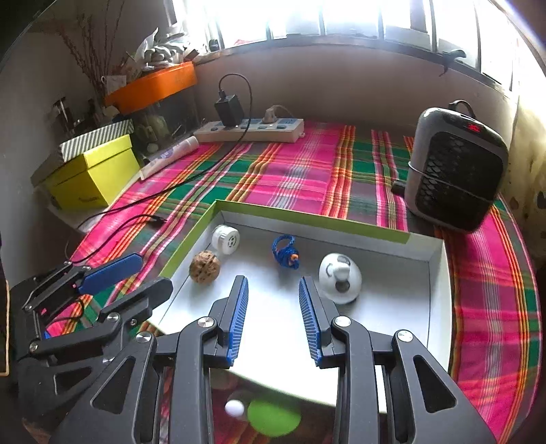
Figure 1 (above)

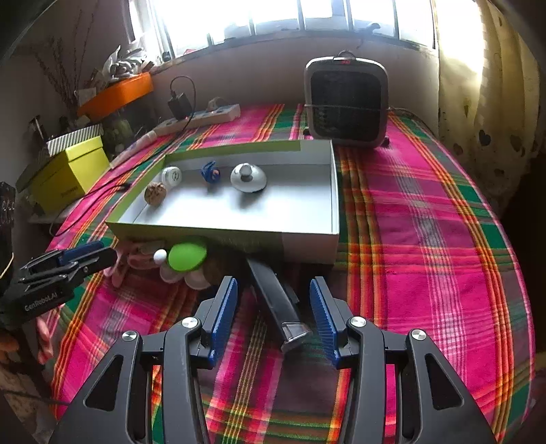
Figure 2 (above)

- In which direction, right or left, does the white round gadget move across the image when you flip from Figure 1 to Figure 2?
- Left
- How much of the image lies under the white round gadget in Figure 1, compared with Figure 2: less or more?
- Less
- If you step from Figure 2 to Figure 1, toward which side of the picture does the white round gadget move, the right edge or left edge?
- Right edge
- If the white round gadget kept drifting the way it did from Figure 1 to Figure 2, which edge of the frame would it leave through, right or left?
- Left
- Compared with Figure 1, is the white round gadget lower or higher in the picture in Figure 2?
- Higher
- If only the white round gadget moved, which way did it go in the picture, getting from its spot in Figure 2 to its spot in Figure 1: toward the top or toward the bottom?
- Toward the bottom
